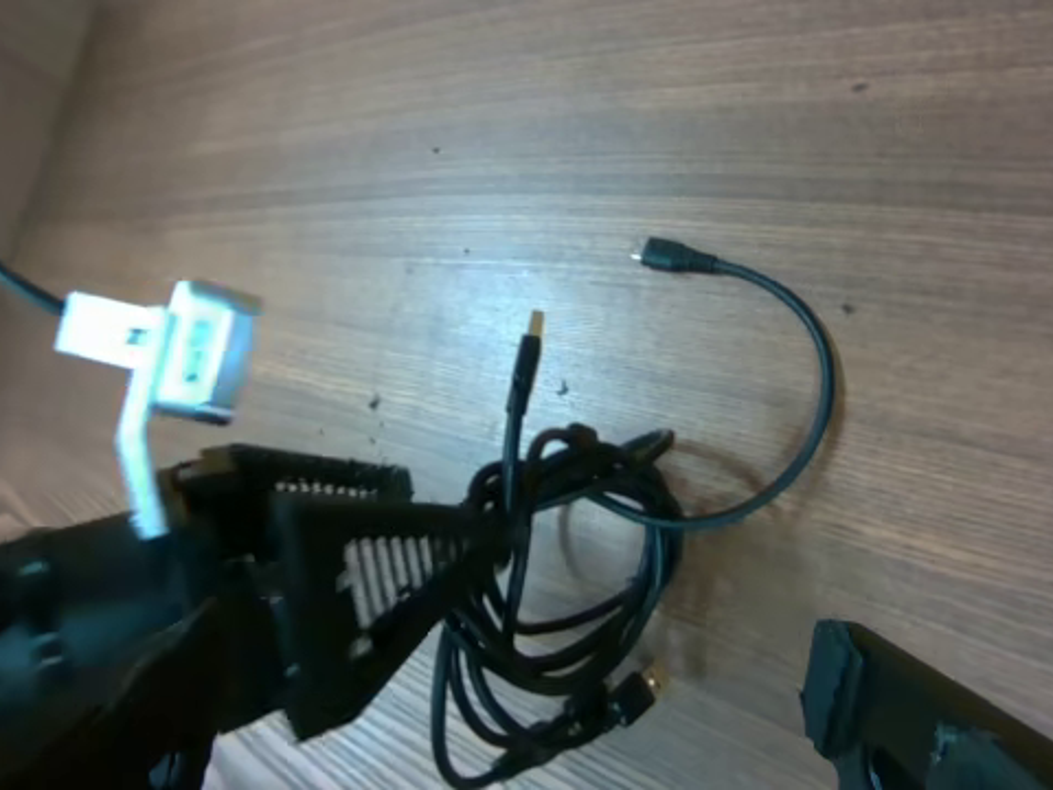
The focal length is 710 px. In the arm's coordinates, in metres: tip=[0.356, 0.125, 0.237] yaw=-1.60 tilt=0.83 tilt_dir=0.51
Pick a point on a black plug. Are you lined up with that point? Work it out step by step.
Black plug: at (667, 255)
Spot straight below the gripper: (810, 603)
Gap right in the picture ≈ -0.055 m
Gap up in the picture ≈ 0.173 m
Picture right, in the arm's axes = (cos(yaw), sin(yaw)) = (cos(-1.60), sin(-1.60)) = (-0.029, -1.000)
Picture up, in the arm's axes = (-sin(yaw), cos(yaw)) = (1.000, -0.029)
Move = gap right × picture right + gap up × picture up = -0.055 × (-0.029, -1.000) + 0.173 × (1.000, -0.029) = (0.175, 0.050) m
Target = tip + move = (0.356, 0.125) + (0.175, 0.050) = (0.531, 0.175) m
Distance to move = √(0.175² + 0.050²) = 0.182 m
Lined up (within 0.02 m)? 0.182 ≥ 0.02, so no
